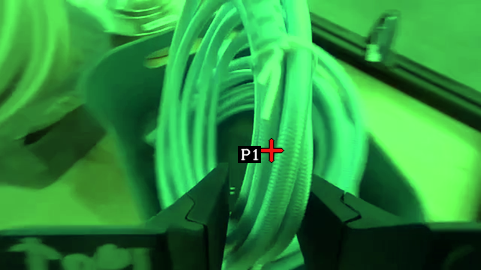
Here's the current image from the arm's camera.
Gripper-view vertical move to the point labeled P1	up
